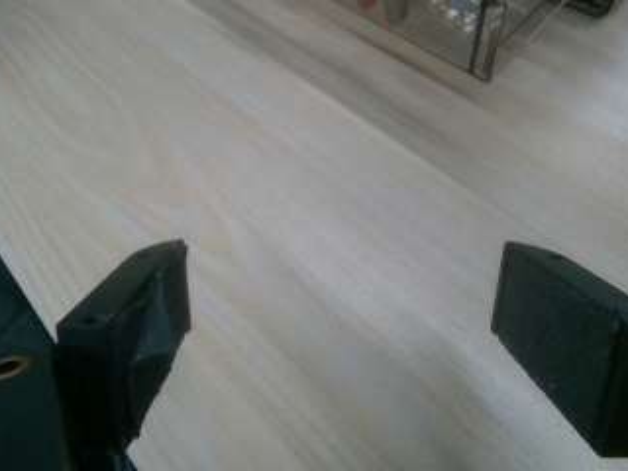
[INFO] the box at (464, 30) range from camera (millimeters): 130
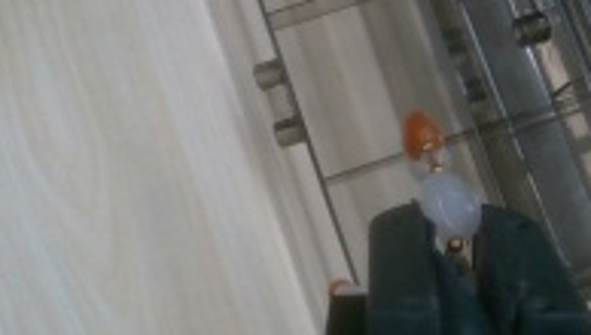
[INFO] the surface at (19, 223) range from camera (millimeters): 301
